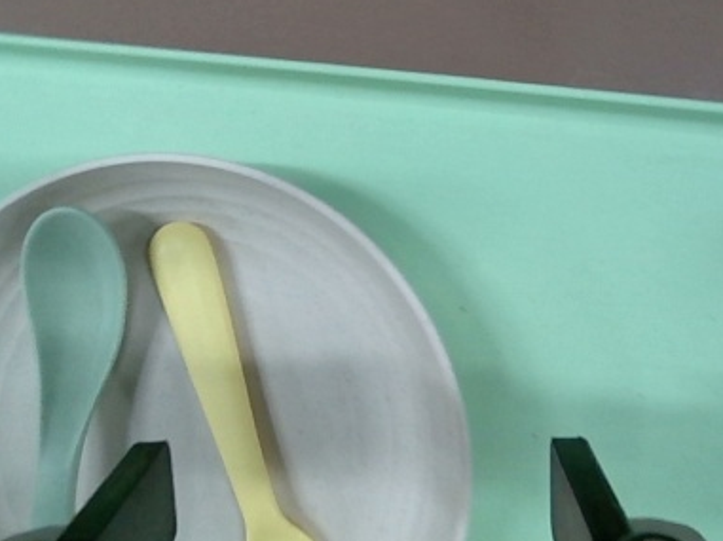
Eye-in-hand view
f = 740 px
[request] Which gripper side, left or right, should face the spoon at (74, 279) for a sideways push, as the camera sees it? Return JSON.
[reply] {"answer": "left"}
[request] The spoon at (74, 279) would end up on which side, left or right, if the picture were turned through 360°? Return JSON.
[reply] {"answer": "left"}
